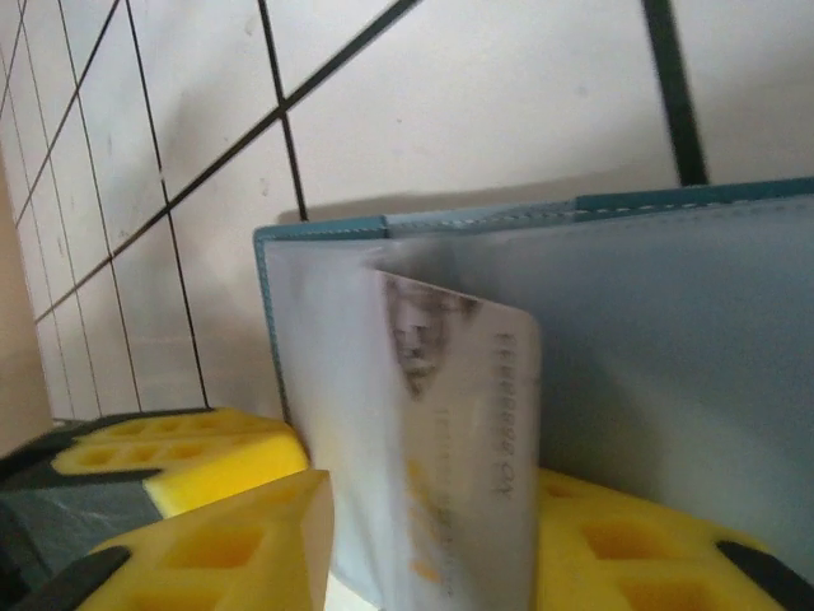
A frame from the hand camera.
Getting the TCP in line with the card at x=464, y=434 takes 1 cm to the right and 2 cm up.
